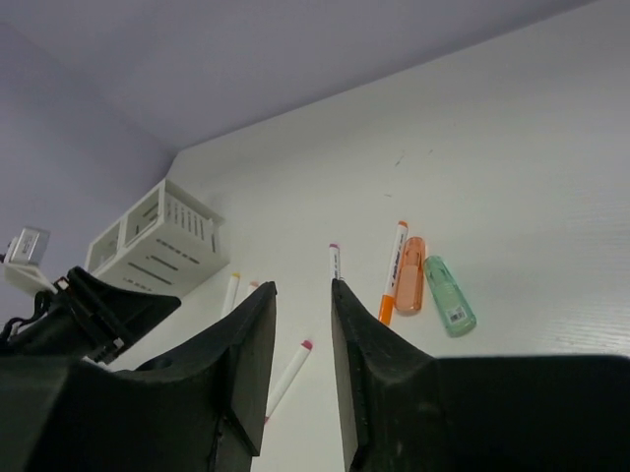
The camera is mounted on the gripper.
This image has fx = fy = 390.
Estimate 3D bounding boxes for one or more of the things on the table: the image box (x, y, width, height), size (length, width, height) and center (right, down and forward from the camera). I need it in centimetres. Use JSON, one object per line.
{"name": "orange bottle", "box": [395, 237, 30, 77], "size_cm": [8.3, 2.3, 1.5], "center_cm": [10.0, 4.0, 39.9]}

